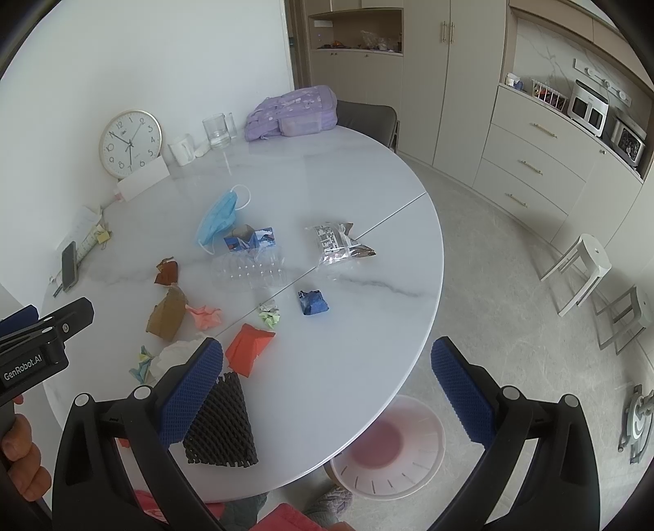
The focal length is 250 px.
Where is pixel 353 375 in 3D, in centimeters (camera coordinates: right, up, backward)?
(3.7, -14.3, -31.7)

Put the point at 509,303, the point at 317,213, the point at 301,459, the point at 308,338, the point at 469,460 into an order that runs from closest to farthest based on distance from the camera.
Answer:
the point at 301,459 → the point at 308,338 → the point at 317,213 → the point at 469,460 → the point at 509,303

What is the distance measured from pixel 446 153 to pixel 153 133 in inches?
77.71

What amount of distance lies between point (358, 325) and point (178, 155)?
83.1cm

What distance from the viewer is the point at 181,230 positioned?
0.53 m

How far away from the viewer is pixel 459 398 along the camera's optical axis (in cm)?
7.9

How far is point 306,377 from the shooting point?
320 mm

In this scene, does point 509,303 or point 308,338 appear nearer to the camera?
point 308,338

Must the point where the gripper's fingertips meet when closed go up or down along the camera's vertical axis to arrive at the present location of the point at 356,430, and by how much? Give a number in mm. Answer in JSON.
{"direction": "down", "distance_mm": 168}

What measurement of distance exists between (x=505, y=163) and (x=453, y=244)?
0.78 metres

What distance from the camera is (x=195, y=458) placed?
22.5 cm

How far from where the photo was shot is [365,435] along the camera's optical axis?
0.59 m

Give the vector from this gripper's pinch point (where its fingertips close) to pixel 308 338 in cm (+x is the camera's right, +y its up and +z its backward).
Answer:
(-2.7, -6.3, -22.7)

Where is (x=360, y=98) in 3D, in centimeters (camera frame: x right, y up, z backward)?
(32.9, 163.8, -200.8)

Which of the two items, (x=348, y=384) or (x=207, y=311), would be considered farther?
(x=207, y=311)

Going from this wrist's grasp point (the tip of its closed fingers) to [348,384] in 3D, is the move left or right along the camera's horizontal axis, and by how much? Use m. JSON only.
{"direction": "right", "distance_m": 0.029}

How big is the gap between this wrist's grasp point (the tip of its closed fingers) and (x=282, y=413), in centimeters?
23.0

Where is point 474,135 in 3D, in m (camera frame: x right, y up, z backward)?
(1.085, 0.979, -1.420)

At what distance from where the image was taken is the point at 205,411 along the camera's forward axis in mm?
269

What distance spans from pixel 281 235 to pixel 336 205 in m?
0.14

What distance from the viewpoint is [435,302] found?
1.232 ft

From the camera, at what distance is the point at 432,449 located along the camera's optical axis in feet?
1.41

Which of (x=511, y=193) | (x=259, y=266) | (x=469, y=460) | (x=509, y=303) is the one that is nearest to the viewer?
(x=259, y=266)

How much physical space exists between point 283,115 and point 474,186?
1.64 m

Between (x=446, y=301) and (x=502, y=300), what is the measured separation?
0.36 meters

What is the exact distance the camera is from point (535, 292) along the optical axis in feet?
3.81

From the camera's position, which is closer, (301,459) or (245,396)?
(301,459)
